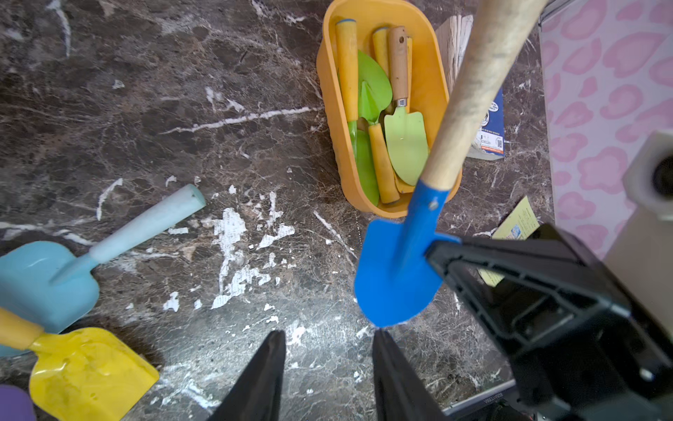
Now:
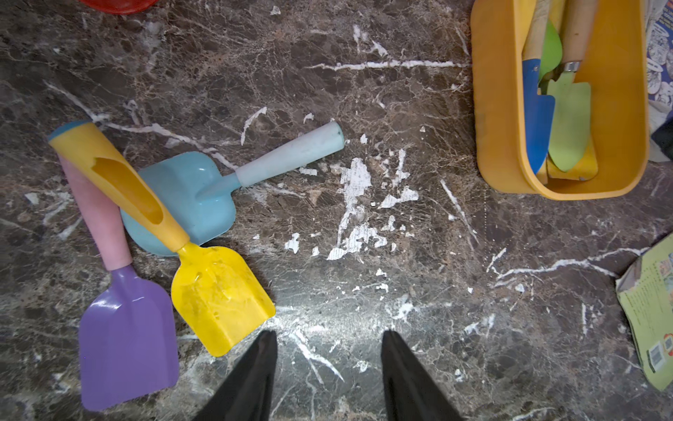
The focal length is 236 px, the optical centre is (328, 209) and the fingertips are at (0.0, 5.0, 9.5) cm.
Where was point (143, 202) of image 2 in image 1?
out of view
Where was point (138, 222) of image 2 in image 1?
out of view
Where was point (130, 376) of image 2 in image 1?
out of view
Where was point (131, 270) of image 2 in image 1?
out of view
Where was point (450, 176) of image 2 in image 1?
[322, 206]
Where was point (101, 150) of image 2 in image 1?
out of view
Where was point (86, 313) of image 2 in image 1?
out of view
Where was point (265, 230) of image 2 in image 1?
[139, 297]
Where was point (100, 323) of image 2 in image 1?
out of view
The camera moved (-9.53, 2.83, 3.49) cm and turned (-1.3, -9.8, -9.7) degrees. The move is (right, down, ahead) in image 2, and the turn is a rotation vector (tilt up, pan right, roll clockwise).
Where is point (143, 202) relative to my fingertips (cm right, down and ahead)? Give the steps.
In image 1: out of view, so can't triangulate
Depth: about 17.6 cm
Right of the camera = (x - centre x) * depth / focal length = (143 - 328) * 17.6 / 236 = -13.8 cm
Down from the camera = (y - centre y) * depth / focal length = (202 - 209) * 17.6 / 236 = -0.5 cm
From the fingertips = (right, down, depth) - fingertips = (-13.8, -0.5, 17.6) - (0.0, 5.0, 9.5) = (-13.8, -5.5, 8.1) cm
Between the fingers? no
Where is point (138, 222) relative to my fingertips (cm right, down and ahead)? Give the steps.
In image 1: out of view, so can't triangulate
Depth: about 17.8 cm
Right of the camera = (x - centre x) * depth / focal length = (138 - 328) * 17.8 / 236 = -14.3 cm
Down from the camera = (y - centre y) * depth / focal length = (222 - 209) * 17.8 / 236 = 1.0 cm
From the fingertips = (right, down, depth) - fingertips = (-14.3, 1.0, 17.8) - (0.0, 5.0, 9.5) = (-14.3, -4.0, 8.3) cm
Between the fingers? no
